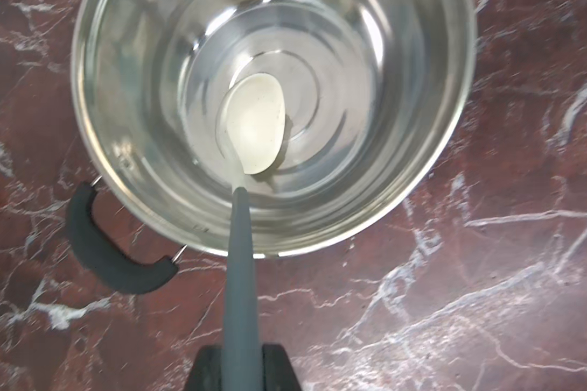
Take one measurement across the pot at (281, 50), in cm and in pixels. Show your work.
Actual size ≈ 25.7 cm
Endpoints: (74, 44), (473, 56)
Size in pixels = √((473 - 74)² + (56 - 44)²) = 399 px
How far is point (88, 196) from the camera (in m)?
0.24
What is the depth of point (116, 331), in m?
0.35
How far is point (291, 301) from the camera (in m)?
0.32
